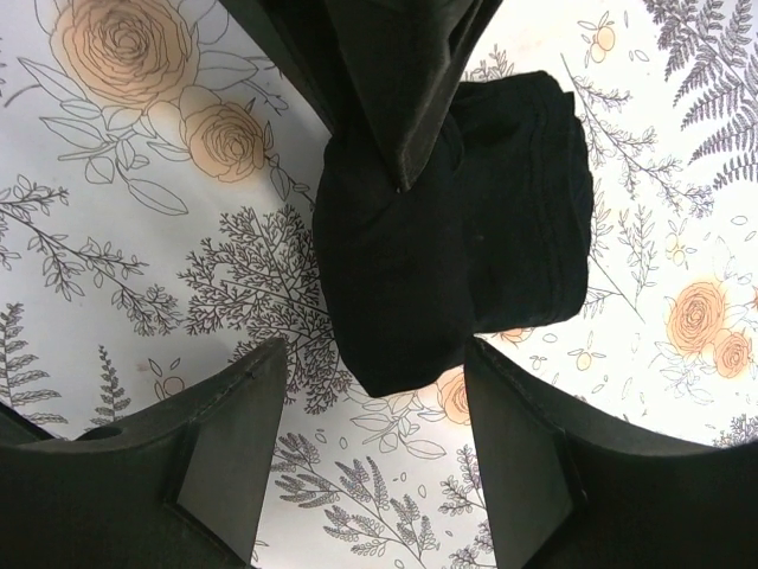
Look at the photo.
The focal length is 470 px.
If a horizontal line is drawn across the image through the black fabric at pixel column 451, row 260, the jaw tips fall below it.
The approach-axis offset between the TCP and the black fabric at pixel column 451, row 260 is 23 millimeters.
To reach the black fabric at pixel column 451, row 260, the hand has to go right.
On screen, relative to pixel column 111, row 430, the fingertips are higher.
